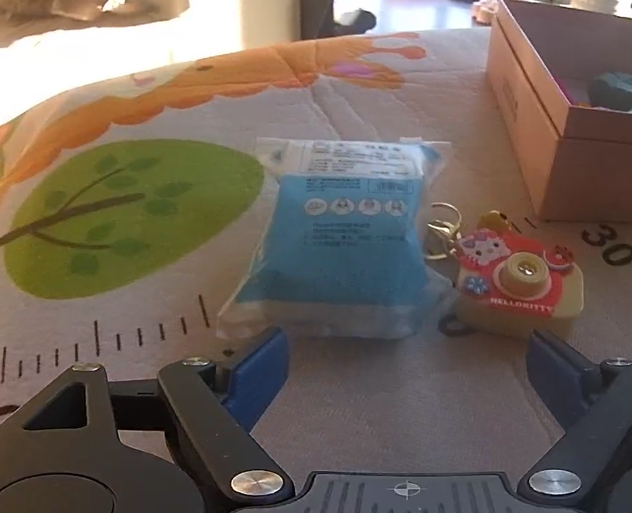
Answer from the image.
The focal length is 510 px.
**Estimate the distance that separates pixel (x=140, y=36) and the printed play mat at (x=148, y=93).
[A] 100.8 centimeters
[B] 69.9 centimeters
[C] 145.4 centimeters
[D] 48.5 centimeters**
D

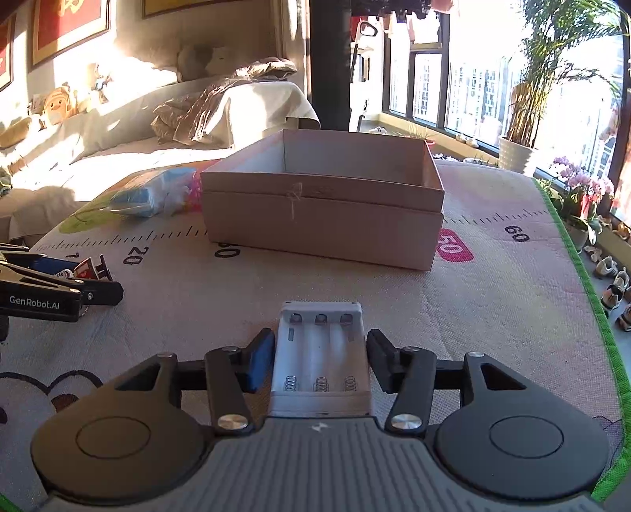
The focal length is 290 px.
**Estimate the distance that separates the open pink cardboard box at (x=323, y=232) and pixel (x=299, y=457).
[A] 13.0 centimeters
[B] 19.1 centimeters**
B

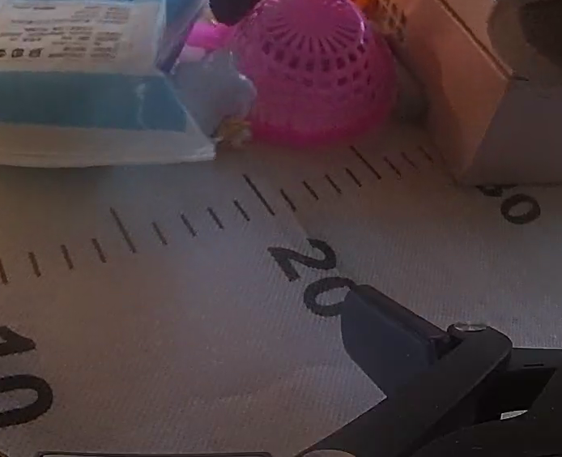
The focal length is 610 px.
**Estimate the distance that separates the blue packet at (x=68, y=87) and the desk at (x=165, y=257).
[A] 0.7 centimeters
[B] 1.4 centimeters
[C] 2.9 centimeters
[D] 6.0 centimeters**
D

